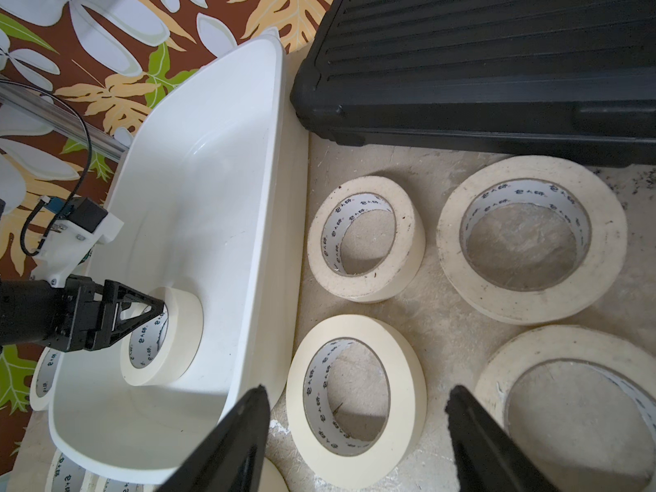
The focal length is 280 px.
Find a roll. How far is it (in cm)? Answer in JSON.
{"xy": [368, 193], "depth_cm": 27.3}
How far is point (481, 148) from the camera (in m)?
0.254
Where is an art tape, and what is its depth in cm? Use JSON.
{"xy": [636, 373], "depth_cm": 15.2}
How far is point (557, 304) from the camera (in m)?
0.176
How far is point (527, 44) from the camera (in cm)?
19.5
